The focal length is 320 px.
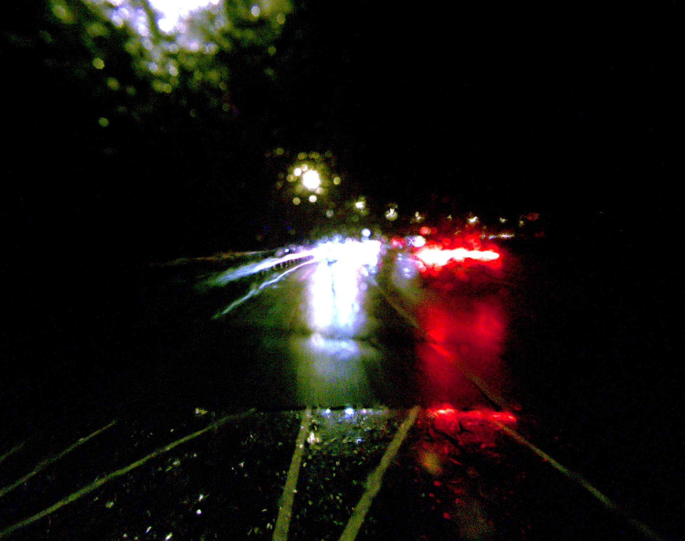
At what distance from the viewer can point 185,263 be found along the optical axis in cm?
1249

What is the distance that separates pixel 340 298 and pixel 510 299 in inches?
163

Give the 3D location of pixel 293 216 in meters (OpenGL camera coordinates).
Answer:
(-5.54, 5.99, -35.52)

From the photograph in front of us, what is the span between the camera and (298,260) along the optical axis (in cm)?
2360

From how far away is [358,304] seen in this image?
27.5 ft

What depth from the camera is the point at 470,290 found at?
23.3 ft

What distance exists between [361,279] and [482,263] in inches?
257

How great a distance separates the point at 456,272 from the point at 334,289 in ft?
15.2

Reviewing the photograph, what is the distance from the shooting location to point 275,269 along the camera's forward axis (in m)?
17.1

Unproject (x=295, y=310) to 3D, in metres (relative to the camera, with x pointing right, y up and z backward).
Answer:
(-1.15, -0.98, -7.86)

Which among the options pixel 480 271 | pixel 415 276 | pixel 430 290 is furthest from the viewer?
pixel 415 276

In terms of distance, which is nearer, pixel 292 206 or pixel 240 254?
pixel 240 254

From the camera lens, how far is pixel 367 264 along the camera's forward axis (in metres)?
20.8

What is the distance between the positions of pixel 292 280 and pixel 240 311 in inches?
236

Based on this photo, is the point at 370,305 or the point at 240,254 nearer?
the point at 370,305

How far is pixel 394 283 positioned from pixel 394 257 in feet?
81.2

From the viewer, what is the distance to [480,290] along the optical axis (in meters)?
7.21

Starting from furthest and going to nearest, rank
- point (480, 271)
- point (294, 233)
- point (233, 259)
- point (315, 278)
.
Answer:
point (294, 233)
point (233, 259)
point (315, 278)
point (480, 271)

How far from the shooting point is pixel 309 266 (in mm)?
21144

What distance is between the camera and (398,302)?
28.2ft

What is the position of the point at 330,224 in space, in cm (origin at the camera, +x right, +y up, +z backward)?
(-85, 332, -2317)

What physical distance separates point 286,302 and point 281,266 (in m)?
9.88
